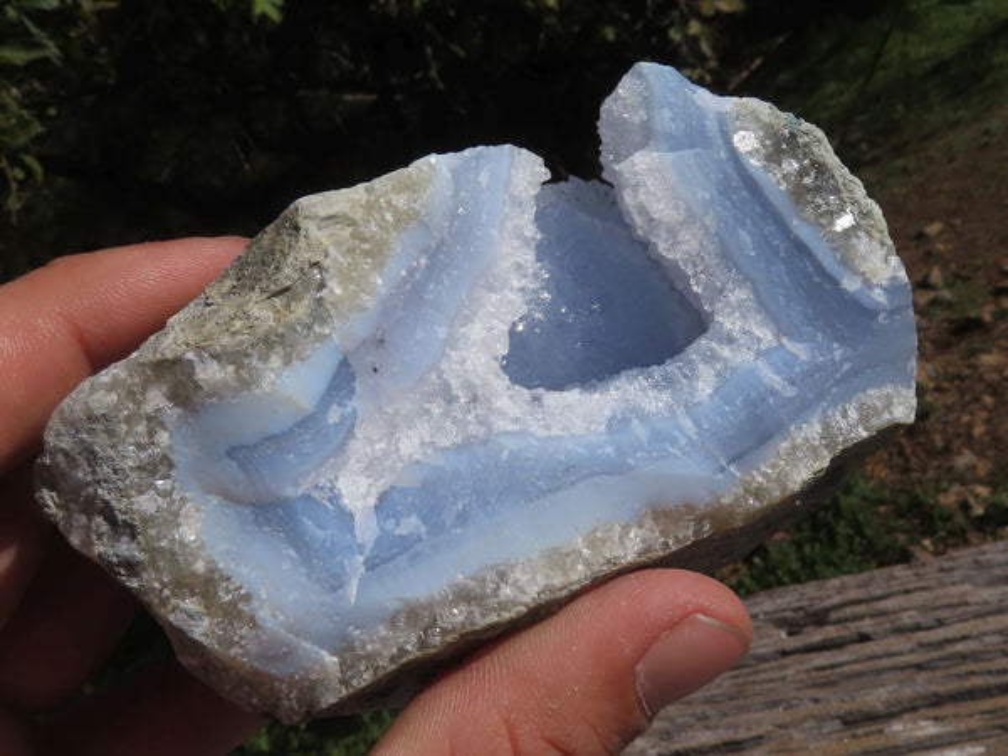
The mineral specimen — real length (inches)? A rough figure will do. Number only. 4
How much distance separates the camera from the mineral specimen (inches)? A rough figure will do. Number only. 7
